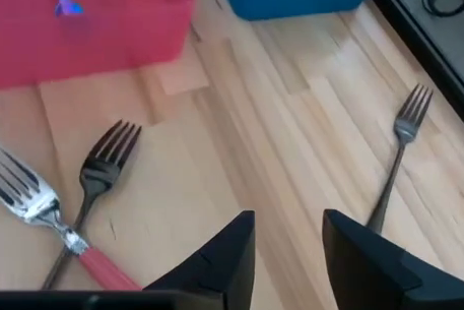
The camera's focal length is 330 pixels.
What is the forward (approach-axis) distance from the jaw tips to the dark fork at pixel (x=107, y=158), in inches?

5.1 in

What is the forward (approach-axis) distance from the jaw tips to the red-handled fork at pixel (x=28, y=202), in inches?

4.0 in

How should I move, left or right, to get my gripper in line with the dark fork at pixel (x=107, y=158)?

Left

The gripper needs to line up with the red-handled fork at pixel (x=28, y=202); what side-to-side move does that take, in inches?

6.7 in to the left

